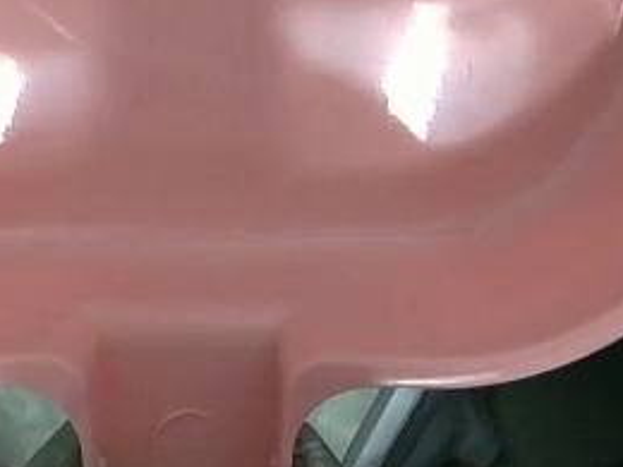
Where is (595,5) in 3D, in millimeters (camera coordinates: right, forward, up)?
(36, 125, 29)

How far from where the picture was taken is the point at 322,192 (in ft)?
0.448

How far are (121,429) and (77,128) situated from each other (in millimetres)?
43

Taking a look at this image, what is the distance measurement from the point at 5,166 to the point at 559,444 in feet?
0.489

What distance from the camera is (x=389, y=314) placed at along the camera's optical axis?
0.125m

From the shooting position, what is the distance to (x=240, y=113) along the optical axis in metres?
0.130

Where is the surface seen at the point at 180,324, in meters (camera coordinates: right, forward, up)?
(-0.017, 0.121, -0.012)

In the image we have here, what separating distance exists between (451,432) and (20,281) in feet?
0.588

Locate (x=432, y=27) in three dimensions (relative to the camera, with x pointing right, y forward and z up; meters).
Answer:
(0.015, 0.126, 0.026)

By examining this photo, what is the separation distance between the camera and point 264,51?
0.415 ft

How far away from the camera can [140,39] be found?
126mm

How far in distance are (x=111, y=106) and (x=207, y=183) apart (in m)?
0.017

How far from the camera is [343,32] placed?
0.413 ft

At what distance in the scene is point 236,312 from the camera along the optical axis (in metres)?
0.127

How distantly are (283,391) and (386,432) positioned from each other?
0.561 ft

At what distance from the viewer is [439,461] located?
0.288 meters

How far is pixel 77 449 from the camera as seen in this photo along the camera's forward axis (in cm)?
12.1
